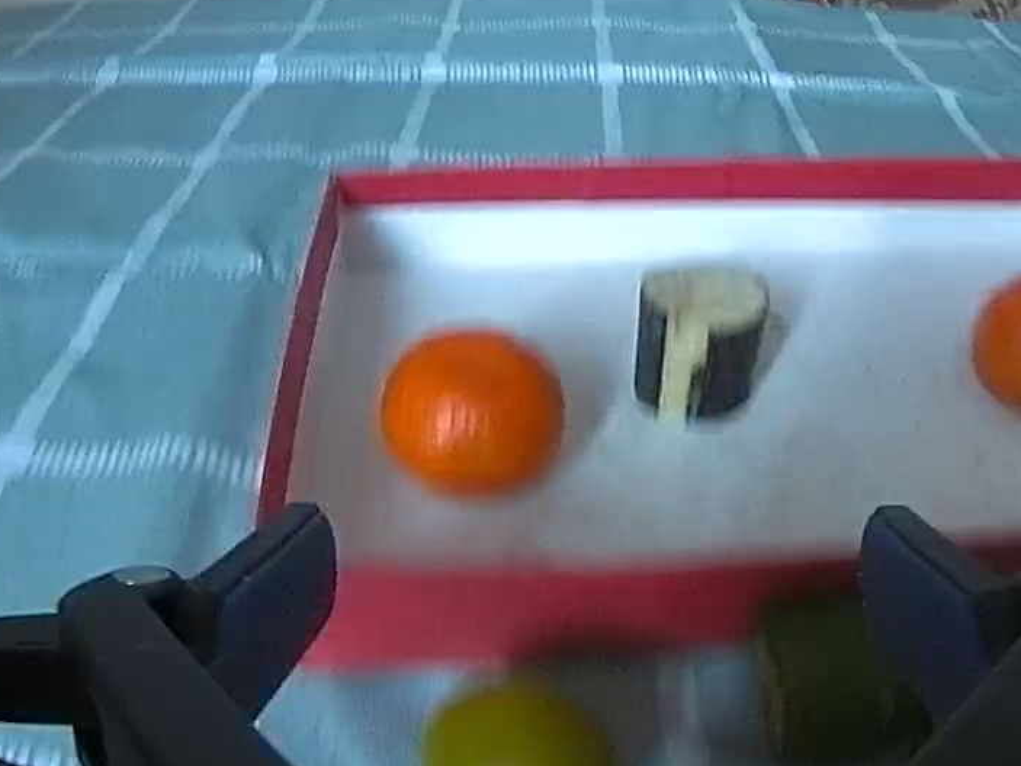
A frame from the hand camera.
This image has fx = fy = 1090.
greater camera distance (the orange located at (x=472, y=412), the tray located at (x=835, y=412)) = tray
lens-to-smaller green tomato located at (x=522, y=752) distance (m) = 0.165
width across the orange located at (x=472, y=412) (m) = 0.043
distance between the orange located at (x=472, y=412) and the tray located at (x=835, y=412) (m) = 0.111
